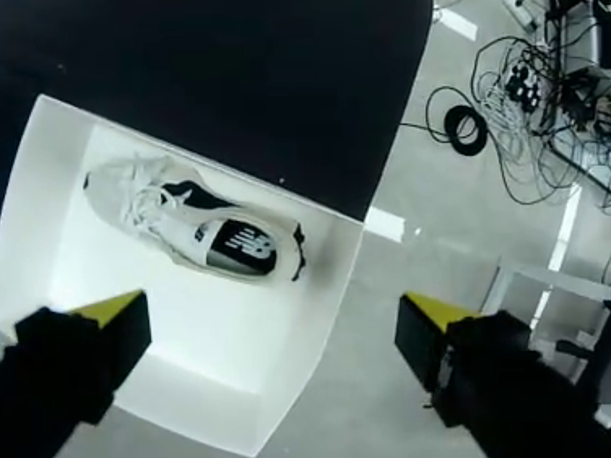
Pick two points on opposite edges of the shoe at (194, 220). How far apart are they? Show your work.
Actual size ≈ 9.1 cm
Edge pixels: (174, 261), (211, 190)
Apparent size = √((211 - 174)² + (261 - 190)²) = 80 px
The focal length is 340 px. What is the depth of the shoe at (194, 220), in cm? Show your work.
Depth = focal length · actual size / apparent size = 340 · 9.1 / 80 = 38.7 cm
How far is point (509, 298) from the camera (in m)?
1.15
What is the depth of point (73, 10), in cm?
46.4
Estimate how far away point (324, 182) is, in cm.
44.3
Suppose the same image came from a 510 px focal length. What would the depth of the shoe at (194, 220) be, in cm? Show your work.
Depth = focal length · actual size / apparent size = 510 · 9.1 / 80 = 58.0 cm
